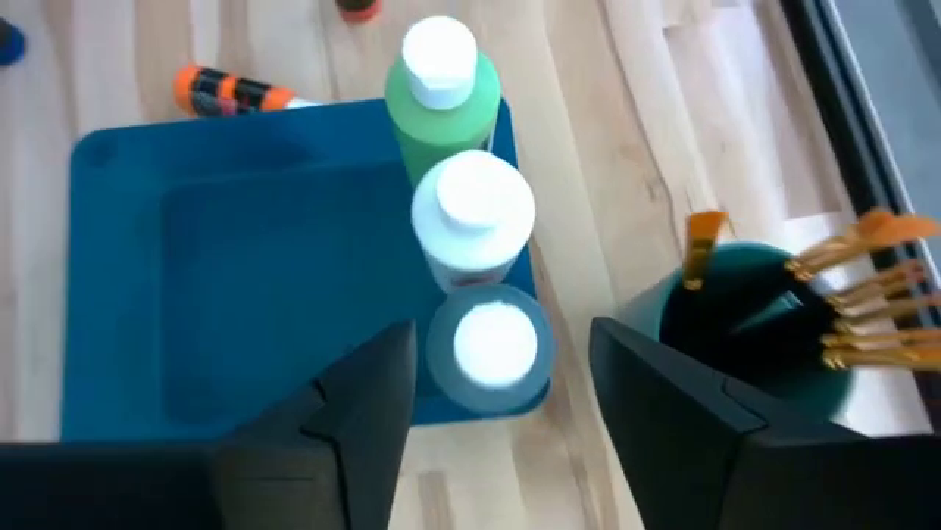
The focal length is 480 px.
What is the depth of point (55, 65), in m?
0.352
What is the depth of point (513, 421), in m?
0.308
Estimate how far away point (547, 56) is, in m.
0.357
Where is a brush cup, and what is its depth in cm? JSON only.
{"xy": [809, 384], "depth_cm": 20.7}
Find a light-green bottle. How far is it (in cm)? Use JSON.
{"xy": [443, 83], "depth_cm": 17.6}
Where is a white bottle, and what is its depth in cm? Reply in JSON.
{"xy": [472, 200], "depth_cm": 16.5}
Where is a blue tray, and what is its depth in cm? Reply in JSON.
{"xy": [246, 262], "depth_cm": 32.6}
